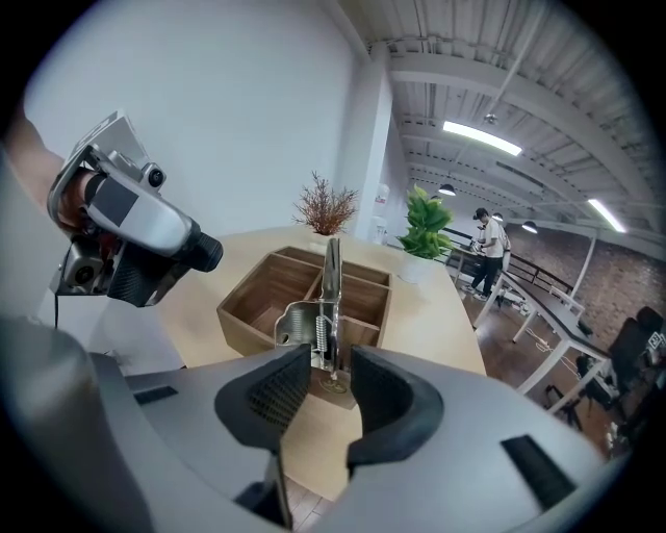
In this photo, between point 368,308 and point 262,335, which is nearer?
point 262,335

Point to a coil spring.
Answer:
(321, 334)

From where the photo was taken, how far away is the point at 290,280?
0.770 feet

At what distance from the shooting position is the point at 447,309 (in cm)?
36.6

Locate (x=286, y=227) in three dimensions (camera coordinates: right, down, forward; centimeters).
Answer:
(-29.9, -27.3, 101.7)

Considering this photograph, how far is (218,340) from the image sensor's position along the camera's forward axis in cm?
19.4

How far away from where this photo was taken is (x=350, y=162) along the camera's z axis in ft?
4.349

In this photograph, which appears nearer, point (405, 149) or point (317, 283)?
point (317, 283)

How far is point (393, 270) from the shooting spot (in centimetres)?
57.3

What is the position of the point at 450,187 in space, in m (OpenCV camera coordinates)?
(3.191, -2.156, 3.366)

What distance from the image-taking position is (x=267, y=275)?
242 millimetres

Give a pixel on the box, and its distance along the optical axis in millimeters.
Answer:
(274,292), 257 millimeters

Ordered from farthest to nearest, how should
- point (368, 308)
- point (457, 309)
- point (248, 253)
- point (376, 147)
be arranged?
point (376, 147)
point (248, 253)
point (457, 309)
point (368, 308)

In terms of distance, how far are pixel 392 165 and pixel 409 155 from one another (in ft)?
5.441

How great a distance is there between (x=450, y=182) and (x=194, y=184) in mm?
5878

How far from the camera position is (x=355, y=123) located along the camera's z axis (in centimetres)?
116.3

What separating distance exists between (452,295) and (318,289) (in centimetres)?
49.3

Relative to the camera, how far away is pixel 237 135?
0.534 meters

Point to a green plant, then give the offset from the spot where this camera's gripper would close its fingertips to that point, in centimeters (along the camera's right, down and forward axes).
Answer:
(425, 231), offset (27.9, -15.9, 30.5)

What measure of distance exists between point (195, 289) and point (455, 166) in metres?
5.685
